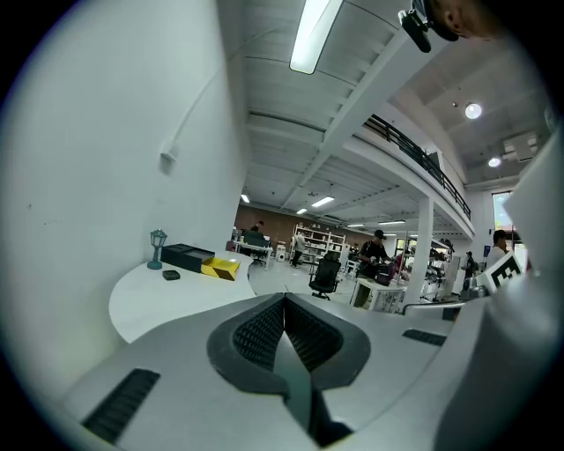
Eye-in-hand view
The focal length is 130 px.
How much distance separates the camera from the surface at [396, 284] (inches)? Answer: Approximately 94.3 inches
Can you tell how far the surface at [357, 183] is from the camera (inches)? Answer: Approximately 116.1 inches
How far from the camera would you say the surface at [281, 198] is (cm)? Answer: Approximately 488.5 centimeters
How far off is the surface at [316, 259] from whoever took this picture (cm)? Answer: Approximately 516.5 centimeters
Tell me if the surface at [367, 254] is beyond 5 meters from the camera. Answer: No
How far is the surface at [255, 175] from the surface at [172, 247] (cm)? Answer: Approximately 360.4 centimeters
